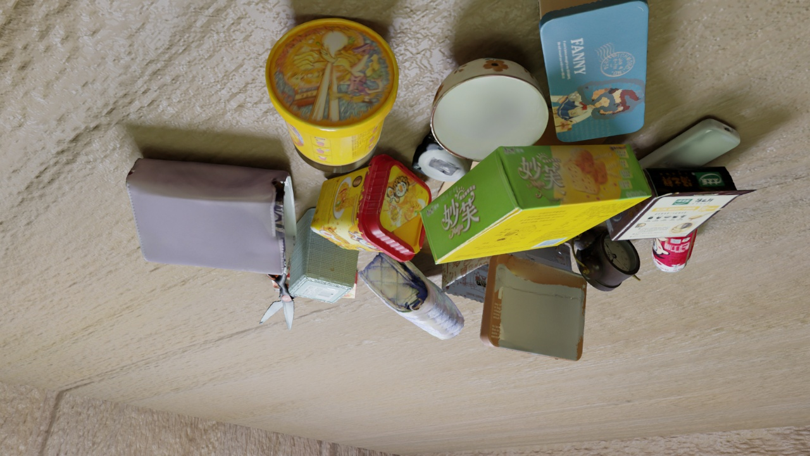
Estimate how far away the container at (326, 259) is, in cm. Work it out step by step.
Edge pixels: (314, 208), (314, 299)
True size: about 13.7 cm
Apparent size = 299 - 208 = 91 px
Focal length: about 580 px
Depth = focal length * true size / apparent size = 580 * 13.7 / 91 = 87.3 cm
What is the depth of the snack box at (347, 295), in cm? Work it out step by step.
Edge pixels: (272, 287), (357, 283)
True size: about 15.5 cm
Apparent size = sqrt((357 - 272)^2 + (287 - 283)^2) = 85 px
Depth = focal length * true size / apparent size = 580 * 15.5 / 85 = 105.8 cm
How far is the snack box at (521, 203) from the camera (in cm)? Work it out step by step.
Edge pixels: (420, 214), (645, 177)
True size: about 25.7 cm
Apparent size = sqrt((645 - 420)^2 + (214 - 177)^2) = 228 px
Depth = focal length * true size / apparent size = 580 * 25.7 / 228 = 65.4 cm
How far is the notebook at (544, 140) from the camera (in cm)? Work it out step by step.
Edge pixels: (437, 192), (606, 138)
True size: about 21.9 cm
Apparent size = sqrt((606 - 437)^2 + (192 - 138)^2) = 177 px
Depth = focal length * true size / apparent size = 580 * 21.9 / 177 = 71.8 cm
